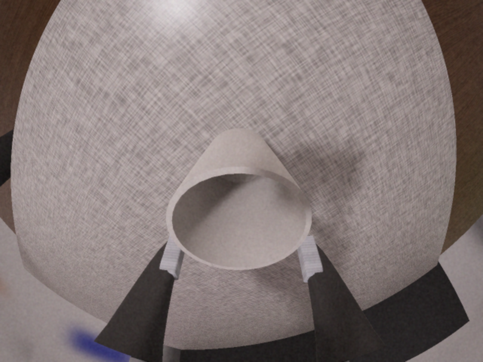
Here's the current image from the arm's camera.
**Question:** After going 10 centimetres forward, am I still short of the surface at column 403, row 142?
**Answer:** no

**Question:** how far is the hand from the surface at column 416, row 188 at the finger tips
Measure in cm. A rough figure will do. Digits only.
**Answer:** 24

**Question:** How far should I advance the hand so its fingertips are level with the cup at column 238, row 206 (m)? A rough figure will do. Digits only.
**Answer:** 0.03

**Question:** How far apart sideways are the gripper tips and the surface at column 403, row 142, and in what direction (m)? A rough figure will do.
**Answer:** right by 0.16

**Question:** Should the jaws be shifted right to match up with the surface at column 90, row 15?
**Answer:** no

